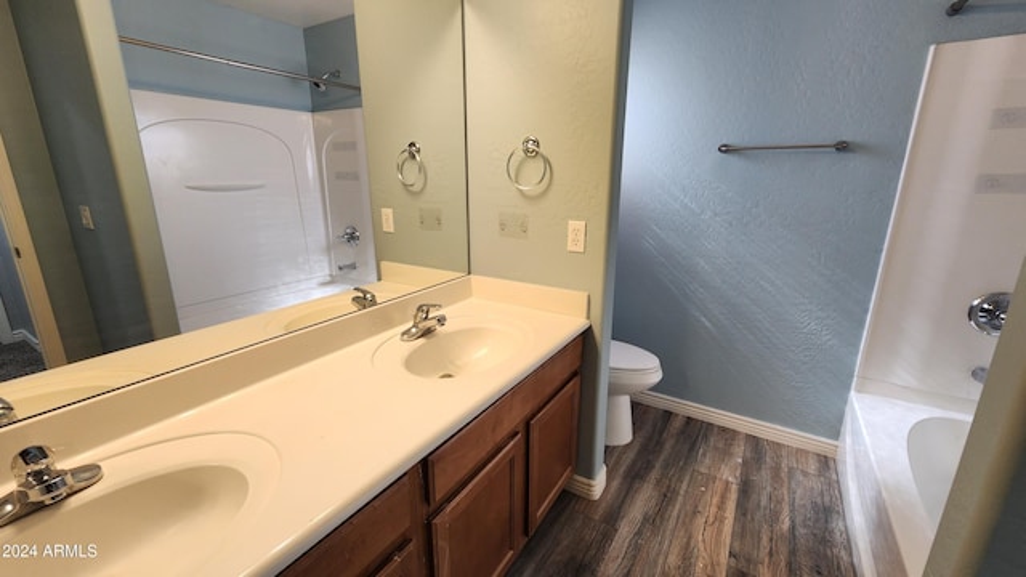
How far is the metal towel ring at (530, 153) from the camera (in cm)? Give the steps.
Edges: (528, 135), (528, 193)
True span ≈ 22.3 cm
Span in the image = 193 - 135 = 58 px
Focal length ≈ 420 px
Distance from the camera = focal length · true span / span in the image = 420 · 22.3 / 58 = 161.5 cm
